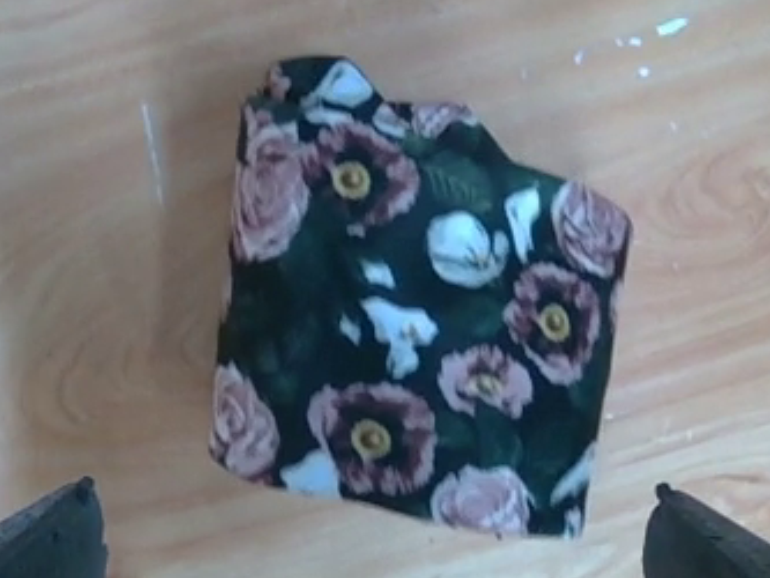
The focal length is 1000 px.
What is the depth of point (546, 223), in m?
0.19
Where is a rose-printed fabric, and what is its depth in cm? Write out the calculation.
Pixel: (417, 334)
Endpoints: (232, 264), (612, 331)
Apparent size = √((612 − 232)² + (331 − 264)²) = 386 px
Actual size ≈ 7.5 cm
Depth = focal length × actual size / apparent size = 1000 × 7.5 / 386 = 19.4 cm
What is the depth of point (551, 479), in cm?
19.2
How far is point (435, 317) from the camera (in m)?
0.18
